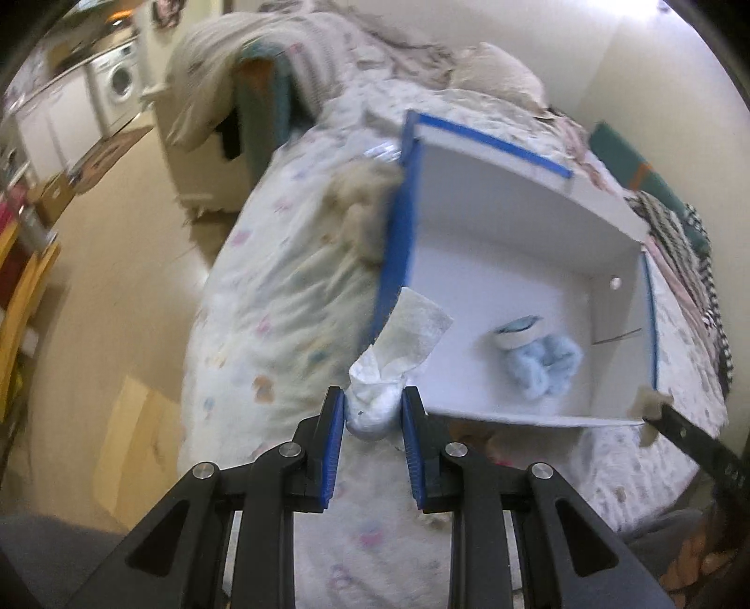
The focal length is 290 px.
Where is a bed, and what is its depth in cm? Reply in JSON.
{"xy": [281, 280], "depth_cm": 31.7}
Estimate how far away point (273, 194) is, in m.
0.359
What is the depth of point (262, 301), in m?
0.304
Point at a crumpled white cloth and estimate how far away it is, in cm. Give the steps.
Pixel: (399, 337)
Edge pixels: (353, 433), (427, 299)
Span in pixels = √((427 - 353)² + (433 - 299)²) = 153 px
Physical span ≈ 6.4 cm
Depth = focal length · physical span / span in pixels = 290 · 6.4 / 153 = 12.1 cm
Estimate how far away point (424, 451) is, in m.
0.081
